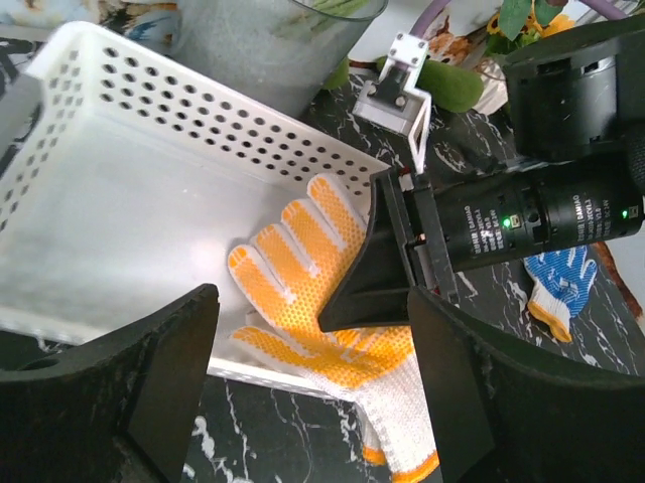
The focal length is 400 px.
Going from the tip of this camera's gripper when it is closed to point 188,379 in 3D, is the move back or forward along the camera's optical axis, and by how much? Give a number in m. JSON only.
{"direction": "back", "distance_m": 0.033}

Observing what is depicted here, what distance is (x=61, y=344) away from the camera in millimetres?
264

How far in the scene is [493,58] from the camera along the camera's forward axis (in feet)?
1.98

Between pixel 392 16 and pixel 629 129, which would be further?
pixel 392 16

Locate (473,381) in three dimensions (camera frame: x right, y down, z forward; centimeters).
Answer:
(3.6, 3.1, 8.9)

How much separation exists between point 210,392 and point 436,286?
18.4cm

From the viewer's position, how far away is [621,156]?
210mm

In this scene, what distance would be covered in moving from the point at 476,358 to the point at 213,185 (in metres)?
0.31

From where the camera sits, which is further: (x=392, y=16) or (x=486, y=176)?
(x=392, y=16)

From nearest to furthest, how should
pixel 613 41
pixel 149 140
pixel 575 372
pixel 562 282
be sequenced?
pixel 575 372 → pixel 613 41 → pixel 149 140 → pixel 562 282

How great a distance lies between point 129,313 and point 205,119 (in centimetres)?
17.0

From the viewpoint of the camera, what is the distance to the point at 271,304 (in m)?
0.30

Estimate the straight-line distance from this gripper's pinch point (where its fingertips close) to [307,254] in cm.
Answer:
14.8

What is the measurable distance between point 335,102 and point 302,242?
0.27m

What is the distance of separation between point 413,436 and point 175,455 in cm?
17.8

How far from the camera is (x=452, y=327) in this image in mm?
102

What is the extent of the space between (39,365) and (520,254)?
0.24m

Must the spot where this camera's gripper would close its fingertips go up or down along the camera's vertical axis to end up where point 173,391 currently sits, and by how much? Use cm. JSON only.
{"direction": "down", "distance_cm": 2.1}

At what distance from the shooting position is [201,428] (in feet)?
0.93

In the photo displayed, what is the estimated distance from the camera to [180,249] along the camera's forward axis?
0.32 metres

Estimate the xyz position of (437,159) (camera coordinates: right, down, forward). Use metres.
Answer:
(0.173, -0.121, 0.554)

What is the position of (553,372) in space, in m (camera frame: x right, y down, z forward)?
(0.042, 0.022, 0.069)

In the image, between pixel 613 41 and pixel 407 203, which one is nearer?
pixel 613 41

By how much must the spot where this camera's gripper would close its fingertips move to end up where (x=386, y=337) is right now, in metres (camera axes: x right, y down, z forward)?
(0.051, 0.046, 0.127)

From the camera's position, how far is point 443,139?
582 millimetres

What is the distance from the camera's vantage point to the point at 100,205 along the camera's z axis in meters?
0.31

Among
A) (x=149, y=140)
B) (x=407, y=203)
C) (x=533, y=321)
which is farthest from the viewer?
(x=533, y=321)
